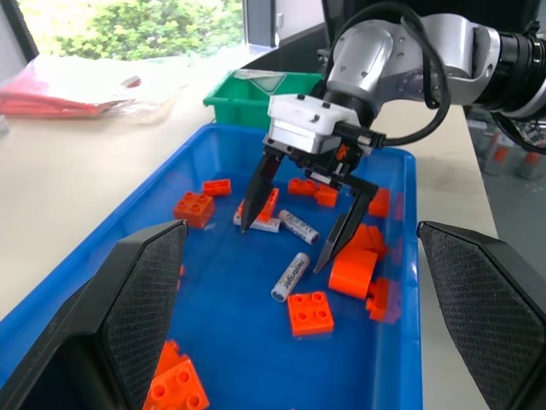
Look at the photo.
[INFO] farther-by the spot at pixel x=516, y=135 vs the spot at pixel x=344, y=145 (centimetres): 7
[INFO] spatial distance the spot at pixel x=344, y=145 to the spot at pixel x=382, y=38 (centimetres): 8
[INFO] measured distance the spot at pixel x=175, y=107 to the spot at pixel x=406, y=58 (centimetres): 44
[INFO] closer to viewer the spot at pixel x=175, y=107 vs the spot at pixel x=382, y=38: spot at pixel x=382, y=38
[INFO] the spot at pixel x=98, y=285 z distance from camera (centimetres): 6
